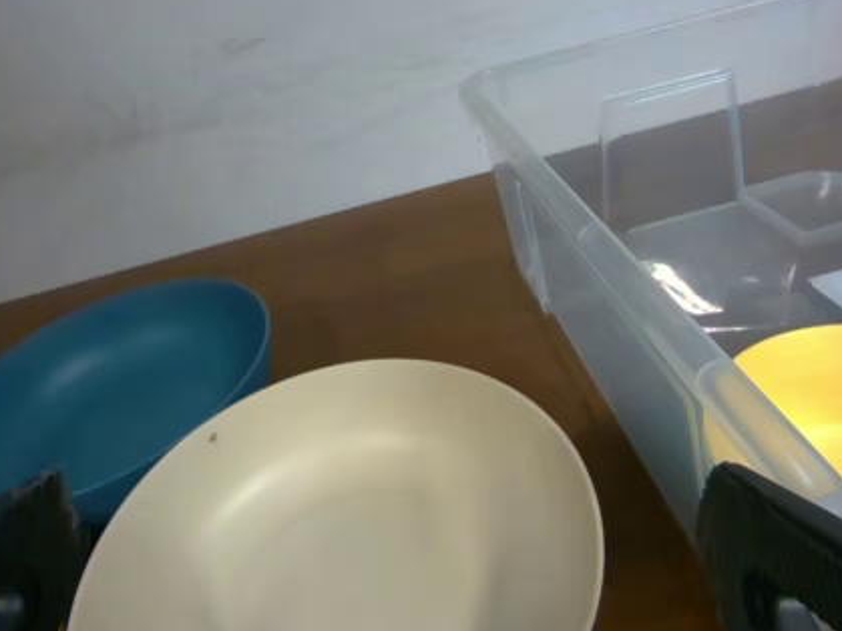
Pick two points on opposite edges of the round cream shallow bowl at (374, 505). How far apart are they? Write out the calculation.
True span: about 19.5 cm
Edge pixels: (129, 496), (593, 496)
Span in pixels = 593 - 129 = 464 px
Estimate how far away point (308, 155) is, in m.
0.594
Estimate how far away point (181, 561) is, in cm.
28.6
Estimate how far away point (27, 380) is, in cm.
43.5
